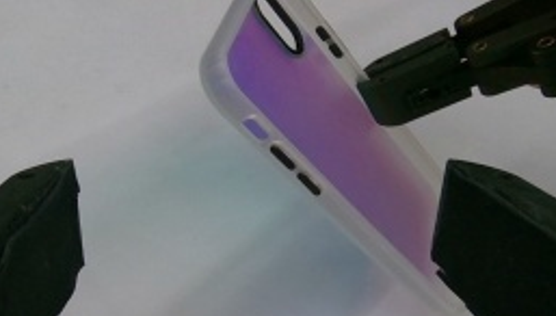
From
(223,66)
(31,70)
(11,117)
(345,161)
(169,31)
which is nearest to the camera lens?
(223,66)

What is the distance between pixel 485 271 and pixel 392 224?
0.10m

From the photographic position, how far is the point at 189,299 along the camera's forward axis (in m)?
0.21

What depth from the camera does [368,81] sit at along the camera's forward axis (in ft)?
0.66

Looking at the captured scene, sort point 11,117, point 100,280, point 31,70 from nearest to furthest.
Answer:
point 100,280, point 11,117, point 31,70

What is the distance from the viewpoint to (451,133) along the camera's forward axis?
0.36 m

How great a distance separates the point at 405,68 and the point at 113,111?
0.16 meters

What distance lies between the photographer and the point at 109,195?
9.21 inches

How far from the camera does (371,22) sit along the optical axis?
1.364ft

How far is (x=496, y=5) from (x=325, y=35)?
0.219 feet

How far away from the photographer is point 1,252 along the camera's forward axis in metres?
0.07

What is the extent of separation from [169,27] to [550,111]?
0.32 metres

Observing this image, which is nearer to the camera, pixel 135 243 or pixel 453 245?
pixel 453 245

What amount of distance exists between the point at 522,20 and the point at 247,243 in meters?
0.15

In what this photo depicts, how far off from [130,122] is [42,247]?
0.650 ft

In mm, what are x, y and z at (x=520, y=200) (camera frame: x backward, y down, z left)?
(-86, 8, -42)

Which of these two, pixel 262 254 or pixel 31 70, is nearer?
pixel 262 254

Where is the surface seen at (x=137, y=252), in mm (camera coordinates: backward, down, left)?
(-220, 46, 68)

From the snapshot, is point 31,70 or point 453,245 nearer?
point 453,245

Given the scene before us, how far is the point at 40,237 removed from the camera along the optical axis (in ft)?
0.26

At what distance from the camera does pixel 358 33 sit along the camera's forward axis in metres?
0.40

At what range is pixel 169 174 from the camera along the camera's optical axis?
0.26 metres

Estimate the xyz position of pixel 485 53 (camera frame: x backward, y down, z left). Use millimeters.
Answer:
(-178, -37, -73)
